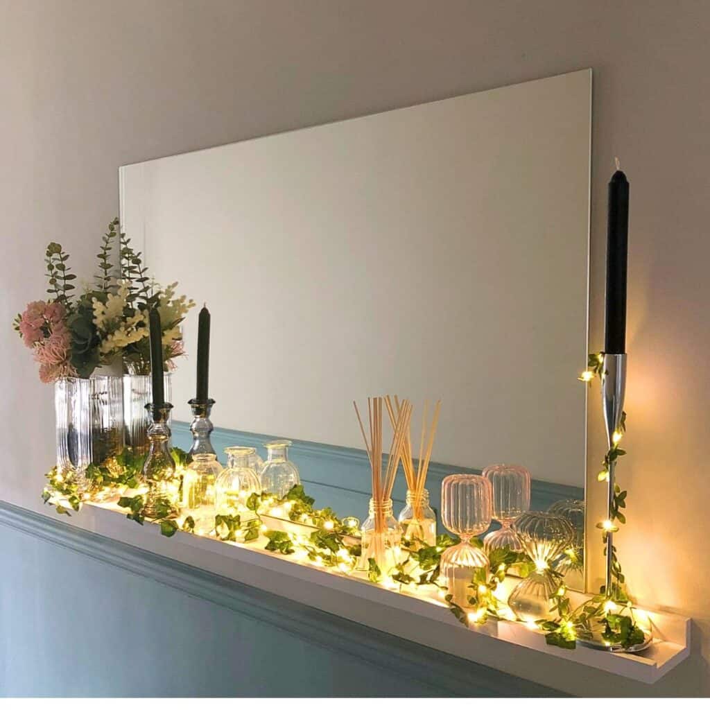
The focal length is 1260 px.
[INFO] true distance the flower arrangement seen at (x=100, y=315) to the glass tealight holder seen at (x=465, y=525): 0.69 m
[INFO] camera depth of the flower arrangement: 1.87 m
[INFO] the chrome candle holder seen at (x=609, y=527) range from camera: 1.41 m
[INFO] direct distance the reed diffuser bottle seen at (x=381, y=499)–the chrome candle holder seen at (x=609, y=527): 0.31 m
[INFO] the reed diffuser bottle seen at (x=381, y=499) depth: 1.59 m
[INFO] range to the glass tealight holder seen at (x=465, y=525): 1.49 m
